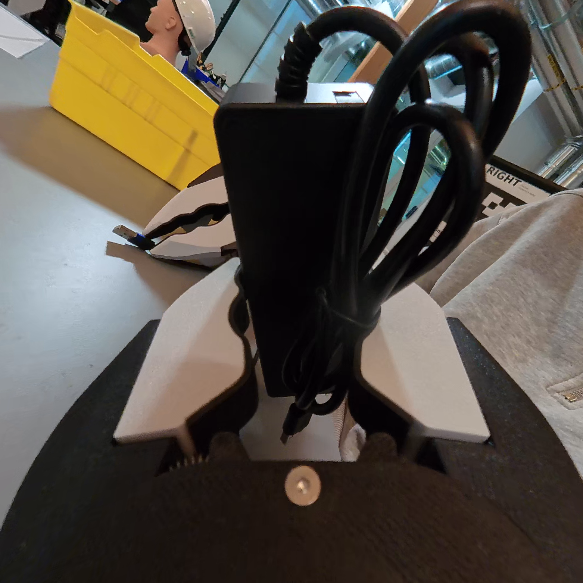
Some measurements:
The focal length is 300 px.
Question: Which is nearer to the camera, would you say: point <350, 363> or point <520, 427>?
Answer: Point <520, 427>, by the look of it.

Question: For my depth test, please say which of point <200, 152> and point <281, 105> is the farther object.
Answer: Point <200, 152> lies farther out.

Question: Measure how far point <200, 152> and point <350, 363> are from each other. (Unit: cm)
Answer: Straight line: 35.8cm.

